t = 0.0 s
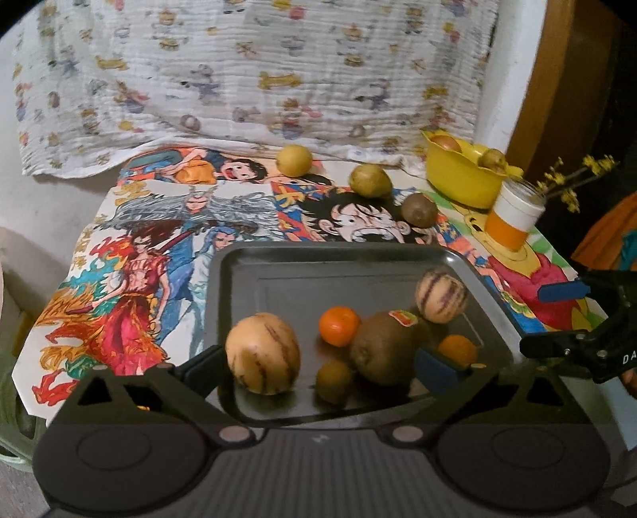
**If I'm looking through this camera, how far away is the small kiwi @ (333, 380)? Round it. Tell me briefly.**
Its depth is about 19 cm.

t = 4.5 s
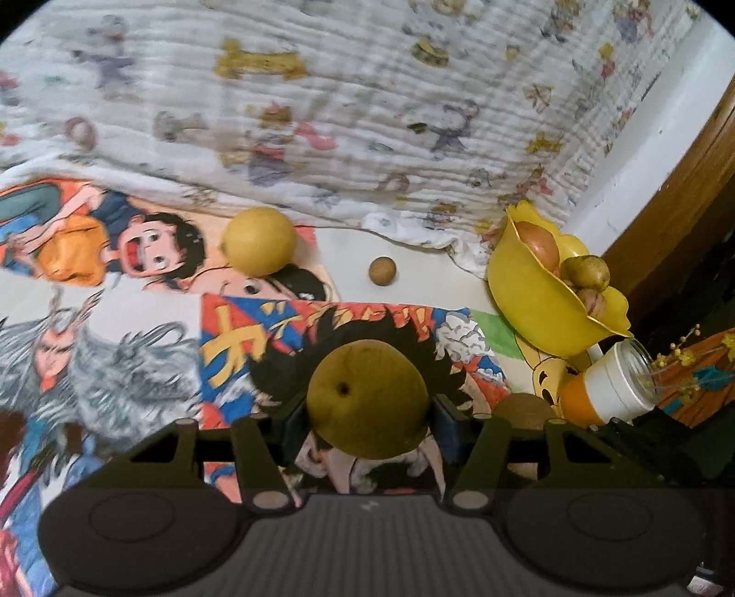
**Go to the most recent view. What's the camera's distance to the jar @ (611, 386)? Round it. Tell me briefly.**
27 cm from the camera.

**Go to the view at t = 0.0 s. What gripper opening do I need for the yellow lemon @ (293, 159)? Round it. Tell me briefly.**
That'd be about 6 cm.

